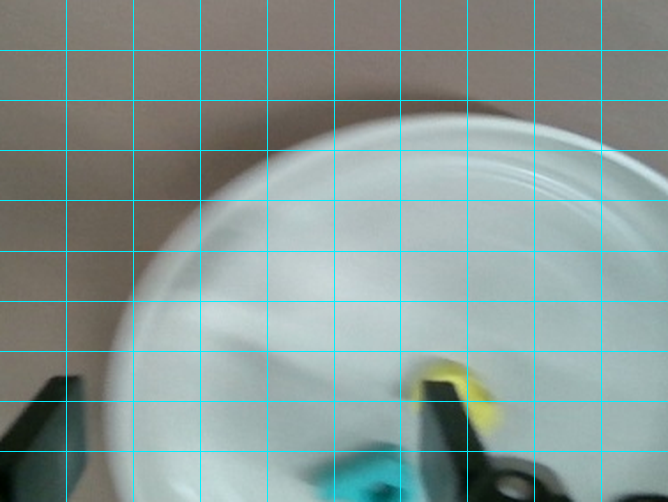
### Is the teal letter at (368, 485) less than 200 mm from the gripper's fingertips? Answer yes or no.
Yes.

